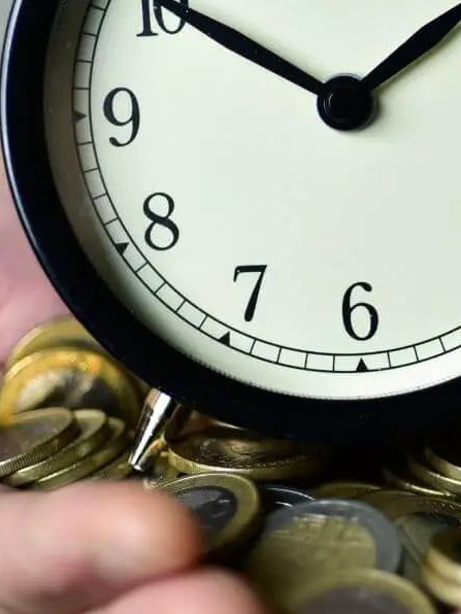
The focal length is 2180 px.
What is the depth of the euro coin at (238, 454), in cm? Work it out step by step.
Edges: (168, 445), (326, 464)
True size ≈ 2.4 cm
Size in the image = sqrt((326 - 168)^2 + (464 - 445)^2) = 159 px
Depth = focal length * true size / size in the image = 2180 * 2.4 / 159 = 32.9 cm
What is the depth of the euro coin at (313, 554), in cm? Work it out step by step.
Edges: (246, 568), (399, 533)
True size ≈ 2.2 cm
Size in the image = sqrt((399 - 246)^2 + (568 - 533)^2) = 157 px
Depth = focal length * true size / size in the image = 2180 * 2.2 / 157 = 30.5 cm
